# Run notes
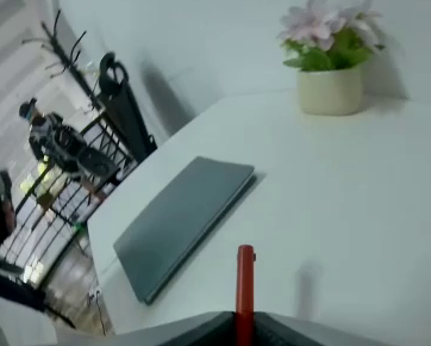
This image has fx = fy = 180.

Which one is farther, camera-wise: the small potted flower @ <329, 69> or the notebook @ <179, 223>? small potted flower
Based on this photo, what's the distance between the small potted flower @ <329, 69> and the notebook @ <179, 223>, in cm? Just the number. 35.3
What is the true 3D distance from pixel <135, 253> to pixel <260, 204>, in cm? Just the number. 18.9
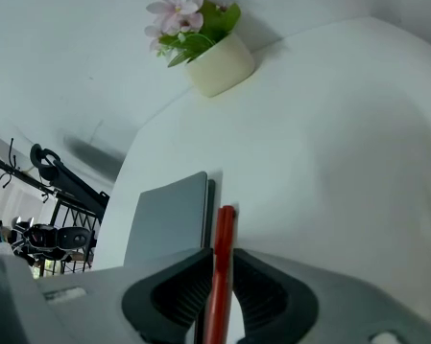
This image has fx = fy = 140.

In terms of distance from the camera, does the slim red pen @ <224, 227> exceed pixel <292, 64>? no
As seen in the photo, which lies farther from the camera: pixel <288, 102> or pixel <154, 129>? pixel <154, 129>
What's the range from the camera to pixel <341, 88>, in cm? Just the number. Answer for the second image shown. 12.0
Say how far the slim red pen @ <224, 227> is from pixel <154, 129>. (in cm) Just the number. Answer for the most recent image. 40.2
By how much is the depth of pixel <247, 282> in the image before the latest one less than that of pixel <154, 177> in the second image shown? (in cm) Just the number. 16.6
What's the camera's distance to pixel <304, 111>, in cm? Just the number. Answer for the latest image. 13.7
